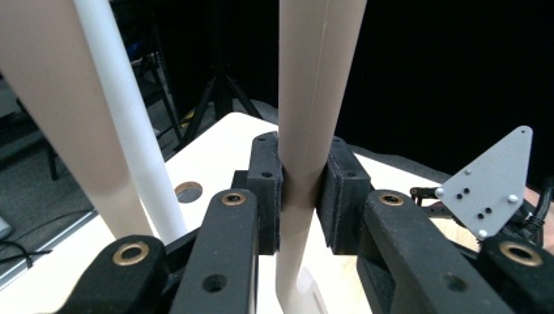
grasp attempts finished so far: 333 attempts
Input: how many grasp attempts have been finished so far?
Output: 333 attempts have been finished so far.
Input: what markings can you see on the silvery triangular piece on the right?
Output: it has a few small dark round holes or spots on it.
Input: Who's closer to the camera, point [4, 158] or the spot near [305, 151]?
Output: Looking at point [4, 158] and the spot near [305, 151], the camera sits closer to the spot near [305, 151].
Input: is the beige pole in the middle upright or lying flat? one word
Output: upright
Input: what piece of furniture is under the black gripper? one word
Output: table
